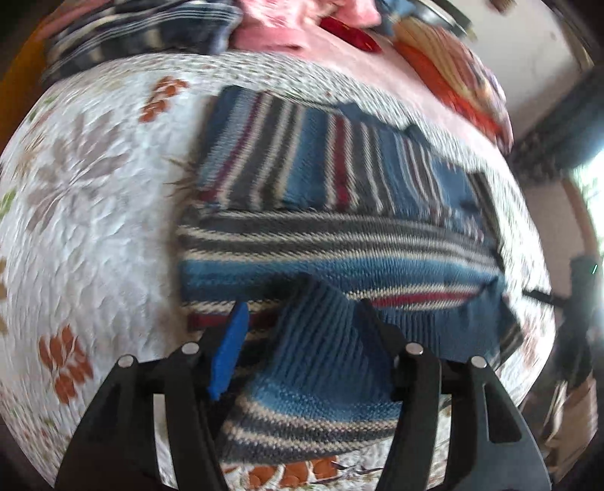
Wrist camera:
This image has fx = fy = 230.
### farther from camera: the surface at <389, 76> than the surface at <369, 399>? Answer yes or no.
Yes.

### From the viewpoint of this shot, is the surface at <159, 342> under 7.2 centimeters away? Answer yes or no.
No.

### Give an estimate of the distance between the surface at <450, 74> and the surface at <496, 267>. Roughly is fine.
70 centimeters.

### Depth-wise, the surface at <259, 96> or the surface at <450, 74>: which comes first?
The surface at <259, 96>.

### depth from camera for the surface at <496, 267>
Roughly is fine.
32 centimeters.

